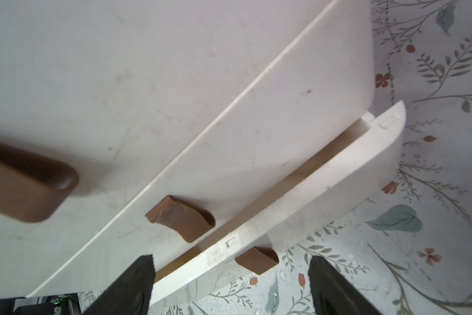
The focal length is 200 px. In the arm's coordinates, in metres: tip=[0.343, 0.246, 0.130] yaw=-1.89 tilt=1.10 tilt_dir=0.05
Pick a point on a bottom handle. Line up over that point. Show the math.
Bottom handle: pixel (256, 260)
Spot straight below the gripper: (306, 272)
Offset right in the image ≈ -0.021 m
Offset up in the image ≈ 0.007 m
Image right, in the arm's axes = (cos(yaw), sin(yaw)) = (cos(-1.89), sin(-1.89)) = (-0.314, -0.949)
Image up, in the arm's axes = (-sin(yaw), cos(yaw)) = (0.949, -0.314)
Move = offset right · image right + offset up · image up = -0.021 · (-0.314, -0.949) + 0.007 · (0.949, -0.314) = (0.013, 0.018) m
Target = tip + move = (0.343, 0.246) + (0.013, 0.018) = (0.356, 0.264) m
Length of the move = √(0.013² + 0.018²) = 0.022 m
Lined up before moving (within 0.02 m)? 0.022 ≥ 0.02, so no
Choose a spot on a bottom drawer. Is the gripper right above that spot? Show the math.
Bottom drawer: pixel (303, 194)
Spot straight below the gripper: (306, 272)
Offset right in the image ≈ 0.029 m
Offset up in the image ≈ 0.039 m
Image right, in the arm's axes = (cos(yaw), sin(yaw)) = (cos(-1.89), sin(-1.89)) = (-0.314, -0.949)
Image up, in the arm's axes = (-sin(yaw), cos(yaw)) = (0.949, -0.314)
Move = offset right · image right + offset up · image up = 0.029 · (-0.314, -0.949) + 0.039 · (0.949, -0.314) = (0.028, -0.040) m
Target = tip + move = (0.343, 0.246) + (0.028, -0.040) = (0.371, 0.206) m
Length of the move = √(0.028² + (-0.040)²) = 0.049 m
Lined up (within 0.02 m)? 0.049 ≥ 0.02, so no
